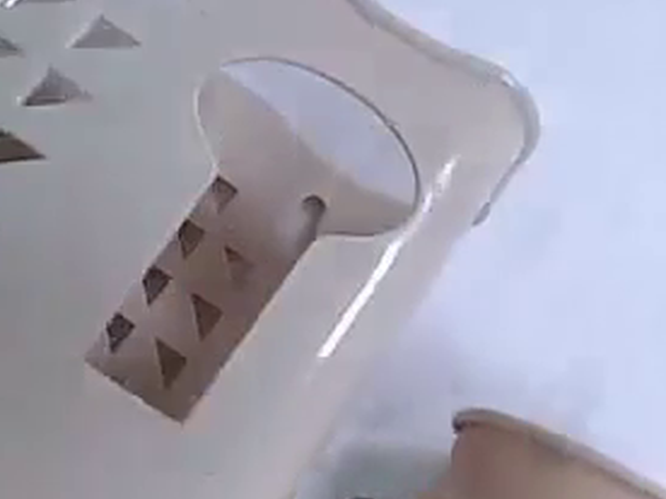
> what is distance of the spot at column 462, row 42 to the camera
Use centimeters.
About 33.7 cm.
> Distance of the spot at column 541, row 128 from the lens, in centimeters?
About 32.6 cm.
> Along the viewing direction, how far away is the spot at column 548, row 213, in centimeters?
About 32.2 cm.
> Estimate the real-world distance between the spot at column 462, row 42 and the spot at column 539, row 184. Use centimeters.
About 5.0 cm.
